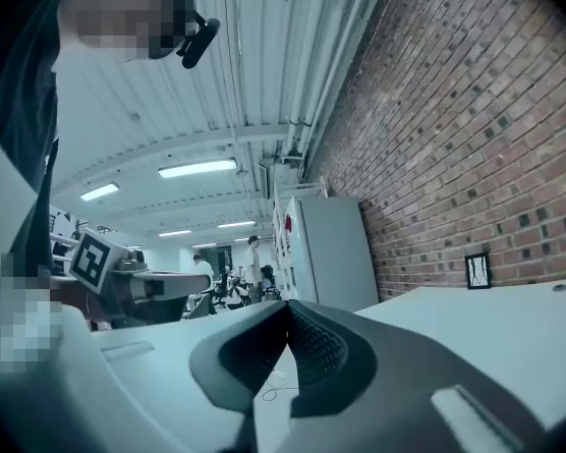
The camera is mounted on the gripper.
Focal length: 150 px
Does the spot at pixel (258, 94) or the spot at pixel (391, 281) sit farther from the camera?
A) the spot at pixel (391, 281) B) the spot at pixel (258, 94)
B
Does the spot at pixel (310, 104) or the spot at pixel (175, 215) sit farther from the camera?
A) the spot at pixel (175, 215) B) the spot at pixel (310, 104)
A
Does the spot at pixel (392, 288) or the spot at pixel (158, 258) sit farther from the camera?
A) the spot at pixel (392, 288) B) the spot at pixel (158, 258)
B
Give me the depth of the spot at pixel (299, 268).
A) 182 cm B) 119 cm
B
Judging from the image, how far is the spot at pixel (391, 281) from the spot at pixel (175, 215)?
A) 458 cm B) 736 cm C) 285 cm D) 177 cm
A
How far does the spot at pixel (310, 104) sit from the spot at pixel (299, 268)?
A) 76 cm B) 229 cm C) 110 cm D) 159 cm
D
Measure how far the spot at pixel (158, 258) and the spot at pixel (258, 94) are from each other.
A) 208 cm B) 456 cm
B
